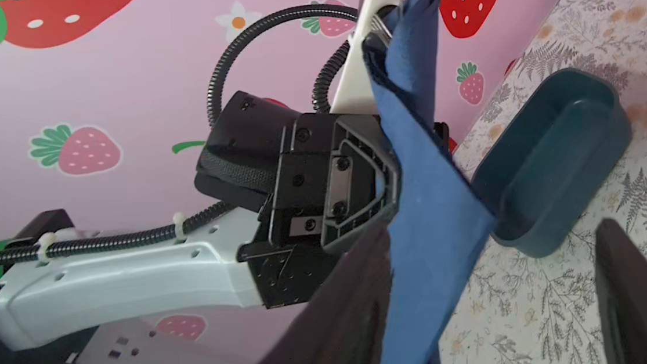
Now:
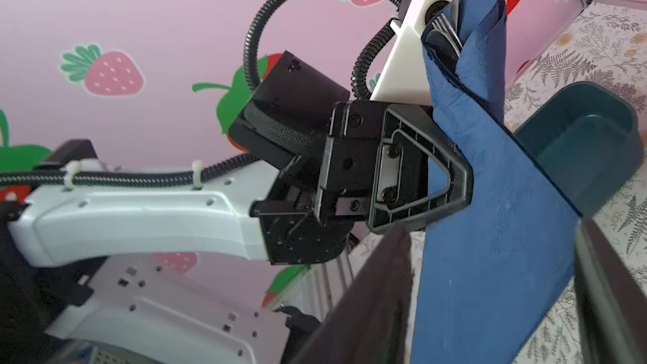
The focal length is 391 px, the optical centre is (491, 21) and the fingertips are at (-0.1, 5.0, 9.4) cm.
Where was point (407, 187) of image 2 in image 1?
[358, 199]
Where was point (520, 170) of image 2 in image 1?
[427, 159]
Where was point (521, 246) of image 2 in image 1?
[427, 238]
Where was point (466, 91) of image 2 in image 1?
[389, 86]
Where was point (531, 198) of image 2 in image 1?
[437, 188]
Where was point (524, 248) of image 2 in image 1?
[429, 240]
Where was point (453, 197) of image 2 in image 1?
[387, 201]
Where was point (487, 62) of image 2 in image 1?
[411, 54]
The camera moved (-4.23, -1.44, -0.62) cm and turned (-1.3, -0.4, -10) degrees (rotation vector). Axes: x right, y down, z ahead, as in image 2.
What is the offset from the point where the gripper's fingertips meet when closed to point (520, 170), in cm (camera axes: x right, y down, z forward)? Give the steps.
Match in image 1: (427, 159)
Lens distortion: small
Without the rotation = (427, 159) rotated by (1.3, 0.4, 10) degrees = (408, 136)
Disparity in x = 408 - 520 = -112 px
Pixels from centre = 408 - 491 = -83 px
Depth = (focal length * move right - pixels from centre * move ahead) / disparity = (391 * (-4.23) - (-83) * (-0.62)) / (-112) = (-1653.93 - 51.46) / (-112) = -1705.39 / (-112) = 15.2 cm
Right of the camera ≈ 1.1 cm
Down from the camera ≈ 5.4 cm
From the fingertips = (right, down, depth) - fingertips = (1.1, 5.4, 15.2) - (-0.1, 5.0, 9.4) = (1.2, 0.4, 5.8) cm
Would the fingertips close on that exact spot? no
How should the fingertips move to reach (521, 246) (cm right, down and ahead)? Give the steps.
Match in image 1: (427, 238)
Lens distortion: small
Without the rotation = (427, 238) rotated by (1.3, 0.4, 10) degrees = (395, 212)
Disparity in x = 395 - 521 = -126 px
Pixels from centre = 395 - 491 = -96 px
Depth = (focal length * move right - pixels from centre * move ahead) / disparity = (391 * (-4.23) - (-96) * (-0.62)) / (-126) = (-1653.93 - 59.52) / (-126) = -1713.45 / (-126) = 13.6 cm
Right of the camera ≈ 1.0 cm
Down from the camera ≈ 7.3 cm
From the fingertips = (right, down, depth) - fingertips = (1.0, 7.3, 13.6) - (-0.1, 5.0, 9.4) = (1.1, 2.3, 4.2) cm
Would the fingertips close on that exact spot? no
